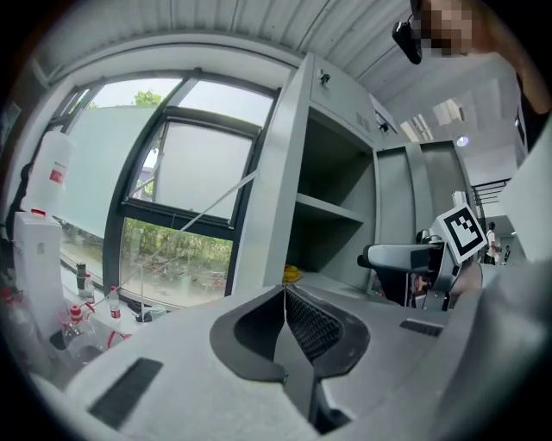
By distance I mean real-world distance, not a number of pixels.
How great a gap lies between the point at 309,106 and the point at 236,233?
73.3 cm

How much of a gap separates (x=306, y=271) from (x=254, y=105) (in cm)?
140.6

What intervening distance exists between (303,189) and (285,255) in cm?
55.2

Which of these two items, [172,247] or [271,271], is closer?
[271,271]

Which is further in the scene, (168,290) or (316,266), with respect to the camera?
(168,290)

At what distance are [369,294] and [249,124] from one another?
4.105 ft

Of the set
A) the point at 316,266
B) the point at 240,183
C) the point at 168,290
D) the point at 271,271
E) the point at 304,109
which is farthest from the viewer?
the point at 168,290

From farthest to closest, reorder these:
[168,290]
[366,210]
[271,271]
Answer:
[168,290] > [366,210] > [271,271]

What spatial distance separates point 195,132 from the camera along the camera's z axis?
816 millimetres

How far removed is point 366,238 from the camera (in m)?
0.333

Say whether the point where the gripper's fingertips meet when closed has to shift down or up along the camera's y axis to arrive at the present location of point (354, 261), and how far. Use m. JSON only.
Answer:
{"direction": "down", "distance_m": 0.068}

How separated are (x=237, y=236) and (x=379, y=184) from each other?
2.468 feet

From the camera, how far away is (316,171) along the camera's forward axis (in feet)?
1.875

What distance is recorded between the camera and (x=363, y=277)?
307 mm

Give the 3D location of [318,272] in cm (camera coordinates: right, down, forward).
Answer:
(15.1, 20.5, 48.7)

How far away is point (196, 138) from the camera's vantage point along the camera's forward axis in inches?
32.21

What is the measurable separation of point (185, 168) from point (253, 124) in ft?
2.064

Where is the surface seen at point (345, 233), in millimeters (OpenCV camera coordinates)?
(217, 43, 410)

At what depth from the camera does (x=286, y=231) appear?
7.76 inches

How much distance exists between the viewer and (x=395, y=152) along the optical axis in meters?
0.281

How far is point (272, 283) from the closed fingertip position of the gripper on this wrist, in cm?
8.5

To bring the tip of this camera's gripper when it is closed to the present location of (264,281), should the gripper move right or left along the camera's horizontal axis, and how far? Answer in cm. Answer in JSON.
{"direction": "left", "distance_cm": 3.1}

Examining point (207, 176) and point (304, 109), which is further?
point (207, 176)

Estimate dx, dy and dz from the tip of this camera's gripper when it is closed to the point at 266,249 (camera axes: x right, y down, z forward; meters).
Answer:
(-0.030, -0.009, 0.089)

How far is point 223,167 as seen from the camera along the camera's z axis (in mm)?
874

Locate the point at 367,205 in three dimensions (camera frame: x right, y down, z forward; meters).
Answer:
(0.262, -0.047, 0.349)

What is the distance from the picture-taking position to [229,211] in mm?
854
